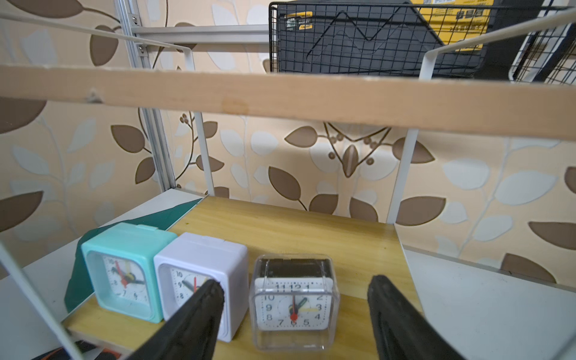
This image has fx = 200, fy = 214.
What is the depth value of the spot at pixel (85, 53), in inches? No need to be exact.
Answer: 19 inches, roughly.
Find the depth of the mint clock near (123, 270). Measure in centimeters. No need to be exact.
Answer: About 15 centimeters.
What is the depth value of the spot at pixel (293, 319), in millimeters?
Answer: Approximately 143 millimeters.
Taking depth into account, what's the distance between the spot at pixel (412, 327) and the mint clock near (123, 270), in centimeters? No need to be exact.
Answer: That's roughly 19 centimeters.
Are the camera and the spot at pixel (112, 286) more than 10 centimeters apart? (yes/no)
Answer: Yes.
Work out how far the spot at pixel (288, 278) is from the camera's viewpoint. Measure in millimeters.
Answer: Looks like 140 millimeters.
